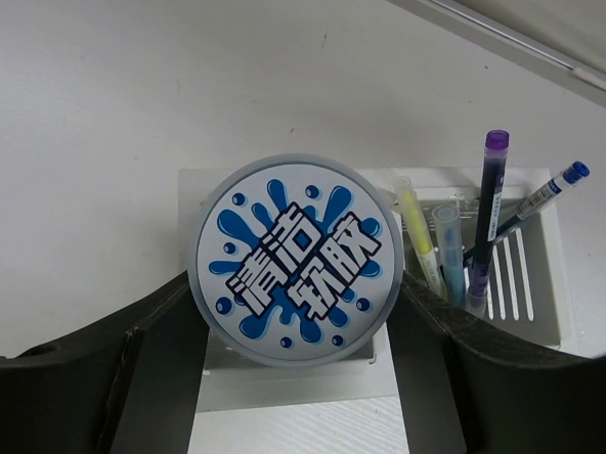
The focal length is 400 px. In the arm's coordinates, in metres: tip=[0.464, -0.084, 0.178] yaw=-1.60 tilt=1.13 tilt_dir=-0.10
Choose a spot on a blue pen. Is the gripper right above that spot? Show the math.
Blue pen: pixel (561, 183)
Where the gripper would land: (299, 274)
Error right in the picture ≈ 0.127 m
Error up in the picture ≈ 0.046 m
Picture right, in the arm's axes = (cos(yaw), sin(yaw)) = (cos(-1.60), sin(-1.60)) = (-0.029, -1.000)
Picture up, in the arm's axes = (-sin(yaw), cos(yaw)) = (1.000, -0.029)
Move = error right × picture right + error up × picture up = 0.127 × (-0.029, -1.000) + 0.046 × (1.000, -0.029) = (0.042, -0.128) m
New position = tip + move = (0.464, -0.084) + (0.042, -0.128) = (0.506, -0.212) m
Distance to move = √(0.042² + (-0.128)²) = 0.135 m
Lined up (within 0.02 m)? 0.135 ≥ 0.02, so no
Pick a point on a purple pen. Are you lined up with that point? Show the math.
Purple pen: pixel (498, 138)
Where the gripper would land: (299, 274)
Error right in the picture ≈ 0.091 m
Error up in the picture ≈ 0.064 m
Picture right, in the arm's axes = (cos(yaw), sin(yaw)) = (cos(-1.60), sin(-1.60)) = (-0.029, -1.000)
Picture up, in the arm's axes = (-sin(yaw), cos(yaw)) = (1.000, -0.029)
Move = error right × picture right + error up × picture up = 0.091 × (-0.029, -1.000) + 0.064 × (1.000, -0.029) = (0.061, -0.093) m
New position = tip + move = (0.464, -0.084) + (0.061, -0.093) = (0.525, -0.177) m
Distance to move = √(0.061² + (-0.093)²) = 0.111 m
Lined up (within 0.02 m)? 0.111 ≥ 0.02, so no
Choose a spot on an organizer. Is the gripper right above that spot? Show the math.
Organizer: pixel (529, 306)
Where the gripper would land: (299, 274)
Error right in the picture ≈ 0.118 m
Error up in the picture ≈ -0.011 m
Picture right, in the arm's axes = (cos(yaw), sin(yaw)) = (cos(-1.60), sin(-1.60)) = (-0.029, -1.000)
Picture up, in the arm's axes = (-sin(yaw), cos(yaw)) = (1.000, -0.029)
Move = error right × picture right + error up × picture up = 0.118 × (-0.029, -1.000) + (-0.011) × (1.000, -0.029) = (-0.014, -0.118) m
New position = tip + move = (0.464, -0.084) + (-0.014, -0.118) = (0.450, -0.202) m
Distance to move = √((-0.014)² + (-0.118)²) = 0.119 m
Lined up (within 0.02 m)? 0.119 ≥ 0.02, so no
